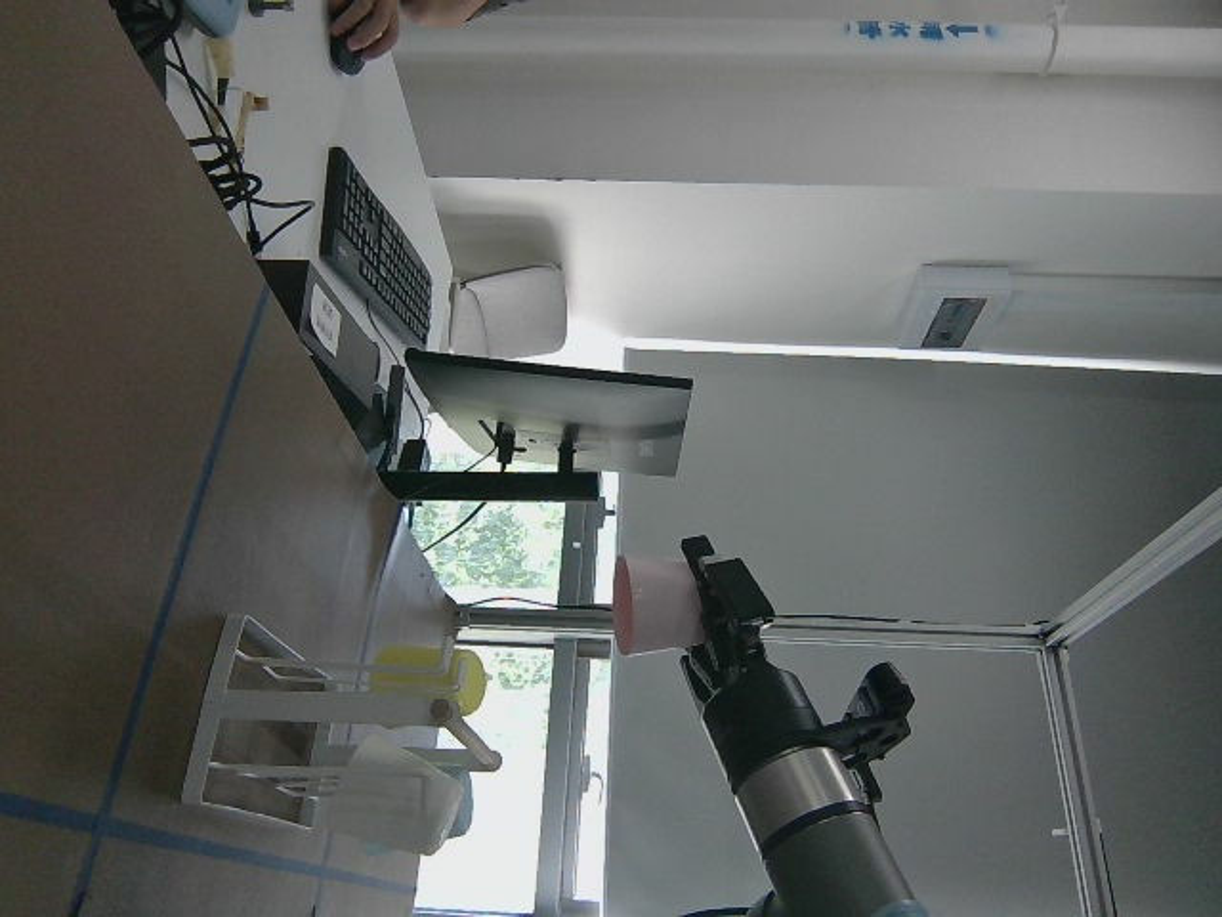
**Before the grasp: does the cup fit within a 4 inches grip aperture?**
Yes

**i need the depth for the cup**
25.0 inches

